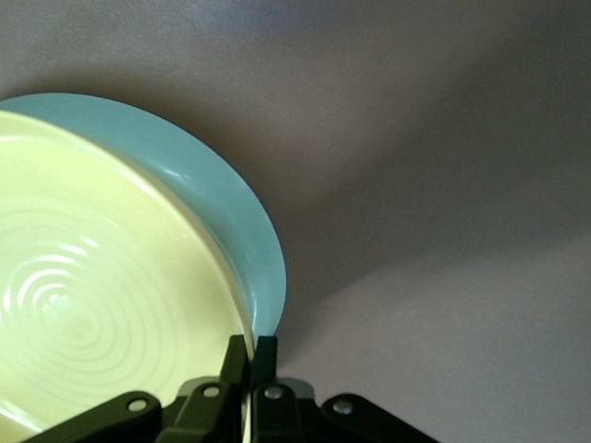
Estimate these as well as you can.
What's the z-distance of the spot at 255,357 from the camera? A rough figure will do.
Looks like 6 inches.
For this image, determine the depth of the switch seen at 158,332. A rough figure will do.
No switch in view, so I can't say.
Give the pixel coordinates of a yellow plate.
65,293
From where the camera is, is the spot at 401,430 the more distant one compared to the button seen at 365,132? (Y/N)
There isn't a button in this view.
Point to a green plate, then give the depth in inches.
204,197, 7 inches
Depth of the spot at 293,124 from the viewer? A rough figure will do.
It's 7 inches away.
